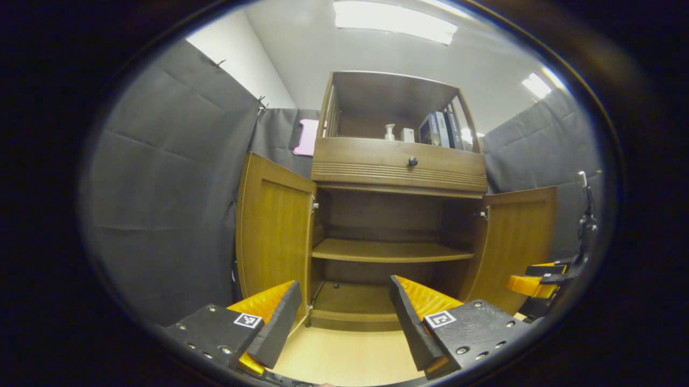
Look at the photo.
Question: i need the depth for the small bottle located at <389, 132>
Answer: about 28.8 inches

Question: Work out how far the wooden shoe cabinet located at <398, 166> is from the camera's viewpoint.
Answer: about 19.1 inches

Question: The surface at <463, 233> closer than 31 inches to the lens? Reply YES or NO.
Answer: YES

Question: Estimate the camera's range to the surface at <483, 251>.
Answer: about 15.4 inches

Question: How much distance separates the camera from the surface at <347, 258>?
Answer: about 18.4 inches

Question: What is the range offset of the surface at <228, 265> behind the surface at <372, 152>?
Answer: about 9.9 inches

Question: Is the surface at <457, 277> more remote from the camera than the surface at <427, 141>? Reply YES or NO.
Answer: NO

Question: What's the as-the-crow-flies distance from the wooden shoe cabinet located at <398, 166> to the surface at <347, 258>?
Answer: about 13.3 inches

